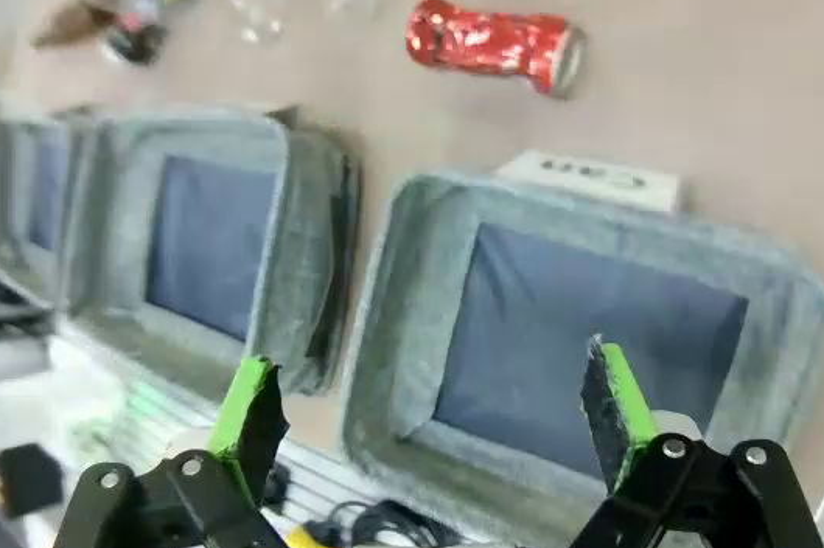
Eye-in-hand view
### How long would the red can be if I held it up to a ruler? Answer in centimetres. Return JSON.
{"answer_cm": 12.7}

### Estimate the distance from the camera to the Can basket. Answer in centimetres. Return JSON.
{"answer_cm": 41.2}

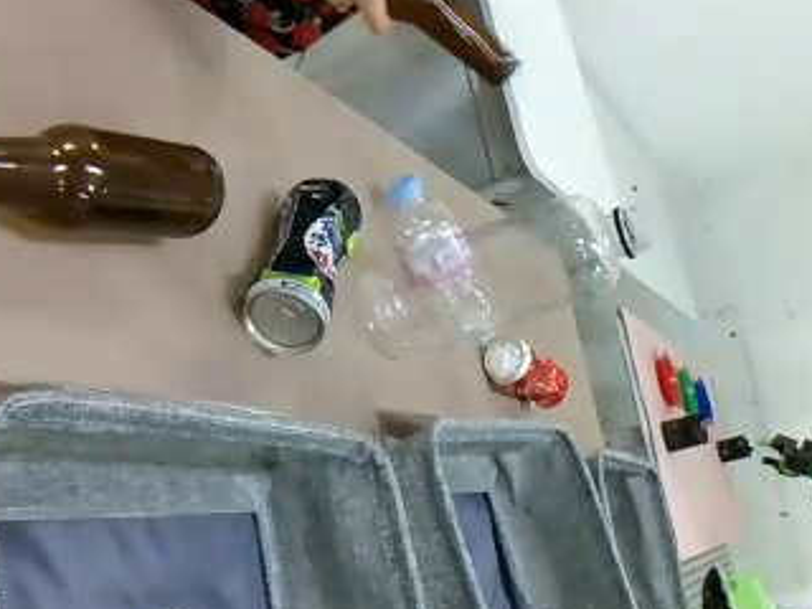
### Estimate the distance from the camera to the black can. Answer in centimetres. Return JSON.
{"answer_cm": 58.2}

